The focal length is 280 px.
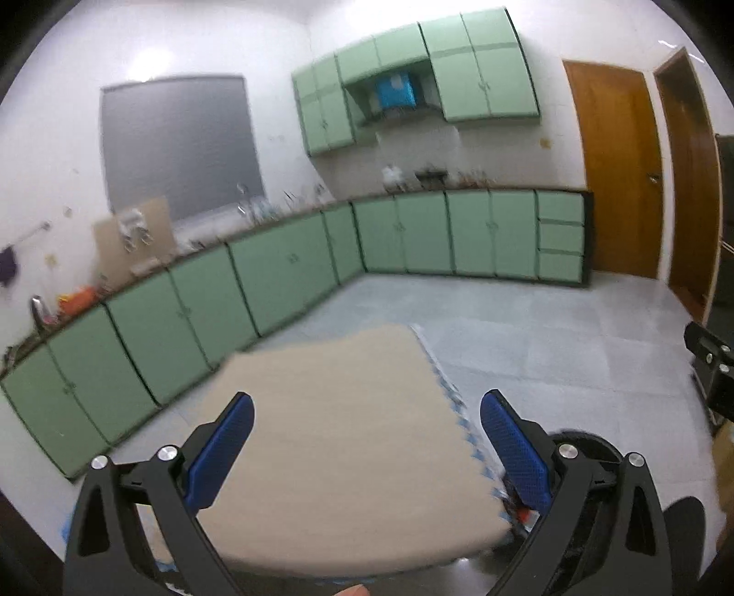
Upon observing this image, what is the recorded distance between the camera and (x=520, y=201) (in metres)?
1.73

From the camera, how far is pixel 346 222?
99.73 inches

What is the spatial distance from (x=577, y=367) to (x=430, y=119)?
244.5cm

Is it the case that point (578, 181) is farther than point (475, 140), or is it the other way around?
point (475, 140)

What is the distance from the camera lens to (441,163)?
2371mm

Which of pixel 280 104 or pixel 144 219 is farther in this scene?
pixel 280 104

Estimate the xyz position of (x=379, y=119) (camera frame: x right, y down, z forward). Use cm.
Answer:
(10.6, -168.9, 204.5)

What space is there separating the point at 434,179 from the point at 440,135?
522mm

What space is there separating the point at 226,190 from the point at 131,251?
103.7 cm

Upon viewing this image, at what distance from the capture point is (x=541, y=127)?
1692 mm

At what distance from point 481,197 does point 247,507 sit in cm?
221.7

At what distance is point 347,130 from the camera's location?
7.484 feet

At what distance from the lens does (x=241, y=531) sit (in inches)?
11.43

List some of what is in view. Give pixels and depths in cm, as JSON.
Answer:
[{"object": "beige table", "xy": [344, 439], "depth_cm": 44.9}]

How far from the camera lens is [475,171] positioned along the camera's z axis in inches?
74.90

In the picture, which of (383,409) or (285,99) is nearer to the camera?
(383,409)

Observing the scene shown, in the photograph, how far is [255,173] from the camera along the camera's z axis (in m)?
2.19

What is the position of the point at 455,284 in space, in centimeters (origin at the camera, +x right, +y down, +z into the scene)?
(72.6, -22.9, 223.4)
